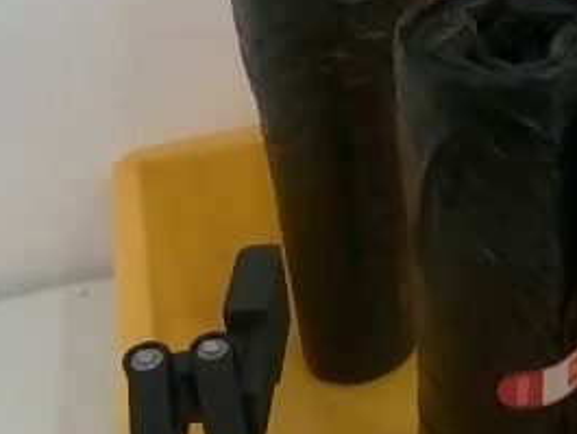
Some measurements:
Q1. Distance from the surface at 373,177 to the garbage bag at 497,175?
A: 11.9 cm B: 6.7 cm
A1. A: 11.9 cm

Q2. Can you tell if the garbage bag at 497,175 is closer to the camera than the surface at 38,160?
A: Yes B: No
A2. A: Yes

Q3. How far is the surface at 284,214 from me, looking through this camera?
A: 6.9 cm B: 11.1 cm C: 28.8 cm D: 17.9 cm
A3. C: 28.8 cm

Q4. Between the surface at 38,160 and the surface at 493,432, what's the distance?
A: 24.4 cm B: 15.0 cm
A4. A: 24.4 cm

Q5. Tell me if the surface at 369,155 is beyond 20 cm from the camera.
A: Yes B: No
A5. A: Yes

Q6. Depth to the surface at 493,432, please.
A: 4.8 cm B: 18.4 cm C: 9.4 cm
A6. B: 18.4 cm

